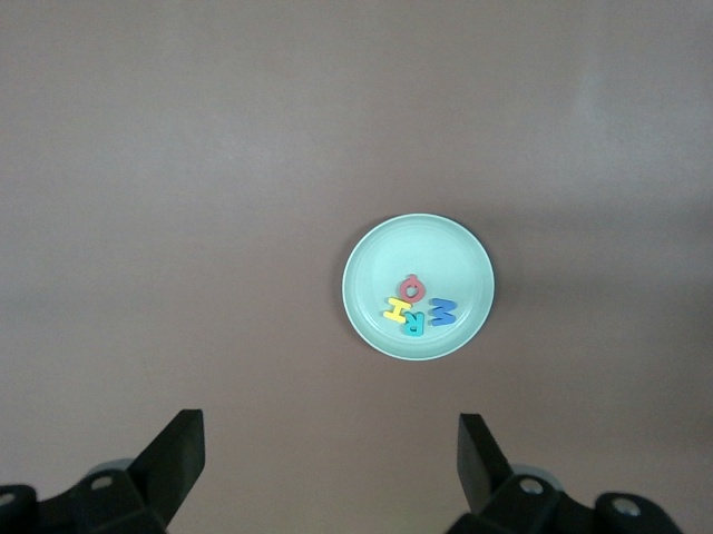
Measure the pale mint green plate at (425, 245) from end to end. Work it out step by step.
True size ≈ 20.0 cm
Opposite edges: (342, 287), (494, 287)
Size in pixels = 494 − 342 = 152 px
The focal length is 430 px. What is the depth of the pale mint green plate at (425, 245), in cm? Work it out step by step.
Depth = focal length × true size ÷ size in pixels = 430 × 20.0 ÷ 152 = 56.6 cm
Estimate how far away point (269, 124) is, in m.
0.557
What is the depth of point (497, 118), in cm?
55.1
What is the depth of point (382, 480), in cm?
65.5
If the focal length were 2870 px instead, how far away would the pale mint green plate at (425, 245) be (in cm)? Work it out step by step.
Depth = focal length × true size ÷ size in pixels = 2870 × 20.0 ÷ 152 = 377.6 cm
